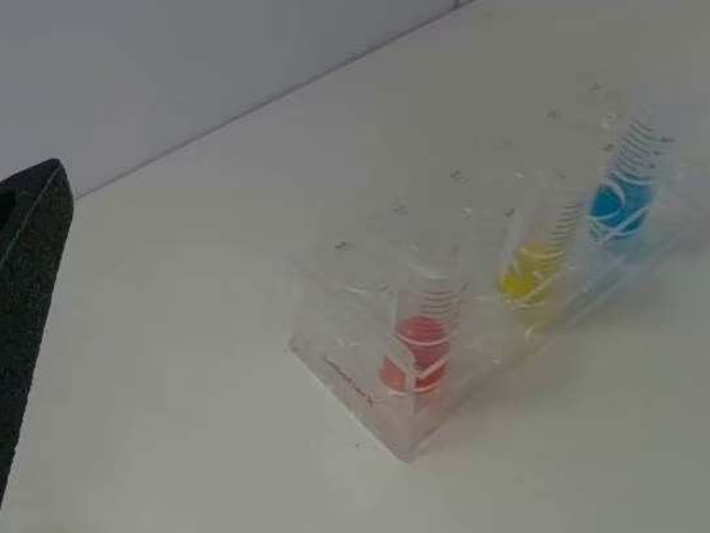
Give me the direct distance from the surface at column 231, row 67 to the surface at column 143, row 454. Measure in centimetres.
About 25.9 centimetres.

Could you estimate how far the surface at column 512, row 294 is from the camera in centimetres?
About 41.6 centimetres.

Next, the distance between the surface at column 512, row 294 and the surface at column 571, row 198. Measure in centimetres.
About 5.7 centimetres.

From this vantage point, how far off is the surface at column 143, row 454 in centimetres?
About 40.4 centimetres.

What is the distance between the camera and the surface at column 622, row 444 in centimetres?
About 40.5 centimetres.

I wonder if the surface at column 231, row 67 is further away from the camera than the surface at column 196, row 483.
Yes.

